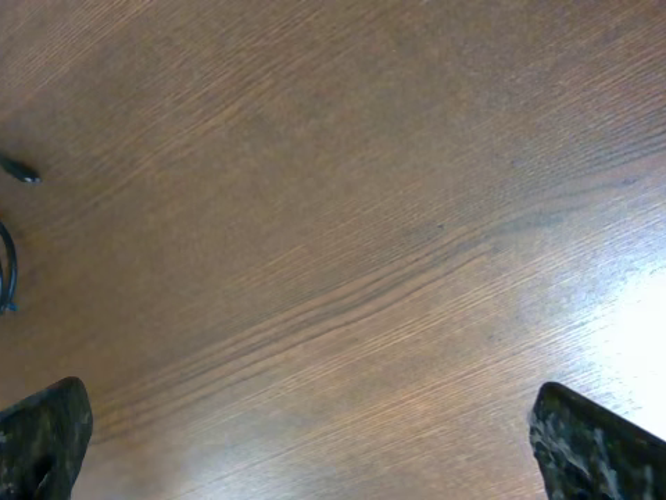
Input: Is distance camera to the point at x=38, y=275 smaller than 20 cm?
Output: No.
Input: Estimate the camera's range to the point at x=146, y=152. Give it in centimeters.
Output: 33.6 cm.
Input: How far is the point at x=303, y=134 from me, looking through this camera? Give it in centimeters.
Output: 32.2 cm.
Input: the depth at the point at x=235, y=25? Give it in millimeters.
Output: 314 mm.
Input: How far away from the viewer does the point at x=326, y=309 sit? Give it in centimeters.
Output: 34.2 cm.
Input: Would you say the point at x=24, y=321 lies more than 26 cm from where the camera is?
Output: Yes.
